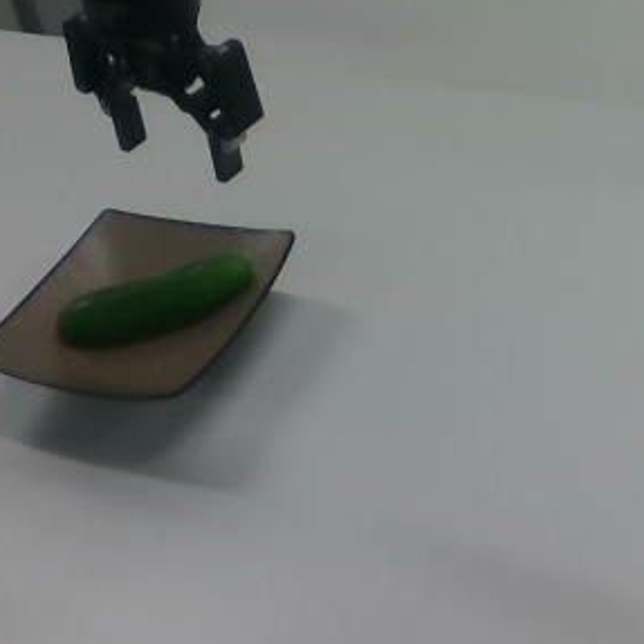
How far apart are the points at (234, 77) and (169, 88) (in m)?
0.045
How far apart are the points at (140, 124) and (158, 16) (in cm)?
14.1
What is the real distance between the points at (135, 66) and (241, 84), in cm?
8.0
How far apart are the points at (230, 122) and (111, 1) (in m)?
0.107
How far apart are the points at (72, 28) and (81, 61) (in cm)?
2.7
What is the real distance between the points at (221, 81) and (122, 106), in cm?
12.4
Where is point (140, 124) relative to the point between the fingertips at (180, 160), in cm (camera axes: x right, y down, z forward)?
-3.2, -2.5, 2.1
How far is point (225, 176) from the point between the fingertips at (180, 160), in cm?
5.1
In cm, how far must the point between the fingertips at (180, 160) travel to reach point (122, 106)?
5.6
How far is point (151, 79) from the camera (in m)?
0.888
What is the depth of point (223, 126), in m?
0.891
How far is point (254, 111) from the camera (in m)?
0.887
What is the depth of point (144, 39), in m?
0.857
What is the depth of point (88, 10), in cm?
86.0
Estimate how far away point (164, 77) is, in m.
0.882
